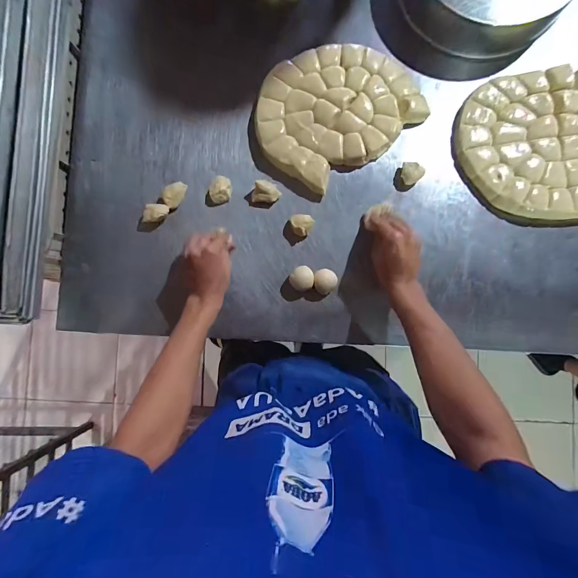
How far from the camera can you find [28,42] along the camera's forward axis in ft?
1.533

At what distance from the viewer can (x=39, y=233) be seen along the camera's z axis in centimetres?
50.1

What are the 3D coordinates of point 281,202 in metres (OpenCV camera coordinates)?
(-0.014, -0.163, 0.589)

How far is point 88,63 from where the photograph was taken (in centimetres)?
62.3

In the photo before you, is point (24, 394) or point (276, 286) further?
point (24, 394)

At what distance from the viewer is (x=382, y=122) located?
1.827 feet

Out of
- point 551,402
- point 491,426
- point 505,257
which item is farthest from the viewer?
point 551,402

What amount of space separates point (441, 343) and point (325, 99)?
46.6 cm

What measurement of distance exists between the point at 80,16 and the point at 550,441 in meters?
2.142

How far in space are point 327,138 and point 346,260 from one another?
0.223 meters

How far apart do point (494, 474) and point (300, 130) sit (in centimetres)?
56.2

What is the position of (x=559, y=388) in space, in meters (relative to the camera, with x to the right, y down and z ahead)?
(1.214, 0.448, 1.413)

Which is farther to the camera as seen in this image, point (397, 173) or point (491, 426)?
point (397, 173)

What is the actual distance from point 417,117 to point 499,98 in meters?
0.152

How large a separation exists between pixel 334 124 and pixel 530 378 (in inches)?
60.60

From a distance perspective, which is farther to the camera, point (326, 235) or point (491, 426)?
point (326, 235)

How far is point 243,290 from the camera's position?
1.853ft

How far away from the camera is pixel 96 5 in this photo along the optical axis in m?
0.623

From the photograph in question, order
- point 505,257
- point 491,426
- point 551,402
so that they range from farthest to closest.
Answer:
point 551,402 → point 505,257 → point 491,426

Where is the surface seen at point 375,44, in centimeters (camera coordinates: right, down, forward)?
(16.7, -47.3, 60.8)

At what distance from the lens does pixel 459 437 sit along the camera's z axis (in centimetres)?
37.3

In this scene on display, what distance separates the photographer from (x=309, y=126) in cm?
56.9

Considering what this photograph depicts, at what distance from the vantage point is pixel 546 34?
598mm
